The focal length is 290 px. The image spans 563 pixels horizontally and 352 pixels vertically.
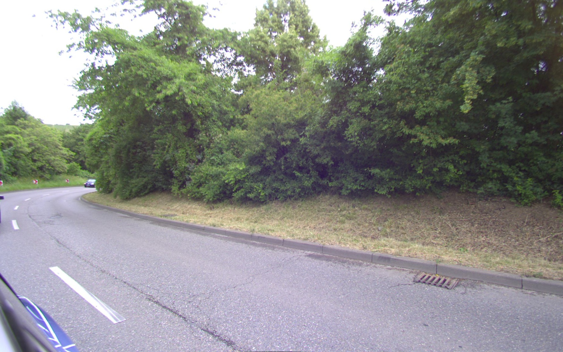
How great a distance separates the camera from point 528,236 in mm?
5143

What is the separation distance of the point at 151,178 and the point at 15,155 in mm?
36951

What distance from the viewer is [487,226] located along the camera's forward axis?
5702 millimetres

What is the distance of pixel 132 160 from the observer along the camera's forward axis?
18.3 meters

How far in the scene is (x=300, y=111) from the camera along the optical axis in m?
8.84

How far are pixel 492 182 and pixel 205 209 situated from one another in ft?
30.3

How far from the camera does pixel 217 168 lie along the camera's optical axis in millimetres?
12558

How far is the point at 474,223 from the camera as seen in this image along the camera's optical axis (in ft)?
19.1

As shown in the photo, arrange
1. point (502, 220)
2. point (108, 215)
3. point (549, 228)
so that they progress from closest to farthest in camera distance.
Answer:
point (549, 228) < point (502, 220) < point (108, 215)

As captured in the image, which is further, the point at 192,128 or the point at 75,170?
the point at 75,170

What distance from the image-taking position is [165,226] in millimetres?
9420

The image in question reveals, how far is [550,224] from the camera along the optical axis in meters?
5.17

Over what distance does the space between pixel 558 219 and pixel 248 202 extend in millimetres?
8070

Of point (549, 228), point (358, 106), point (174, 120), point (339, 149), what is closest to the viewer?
point (549, 228)

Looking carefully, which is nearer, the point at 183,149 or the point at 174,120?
the point at 183,149

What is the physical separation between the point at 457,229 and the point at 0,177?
49464 millimetres

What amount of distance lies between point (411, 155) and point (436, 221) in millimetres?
1781

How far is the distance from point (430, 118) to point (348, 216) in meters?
2.94

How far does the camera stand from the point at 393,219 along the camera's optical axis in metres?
6.79

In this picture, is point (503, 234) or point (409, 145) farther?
point (409, 145)

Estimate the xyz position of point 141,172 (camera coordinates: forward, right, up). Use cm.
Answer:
(1812, -842, 14)

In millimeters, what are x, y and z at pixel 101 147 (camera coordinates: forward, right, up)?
(20227, -12124, 1871)

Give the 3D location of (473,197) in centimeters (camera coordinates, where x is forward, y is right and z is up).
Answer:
(648, 434, -49)
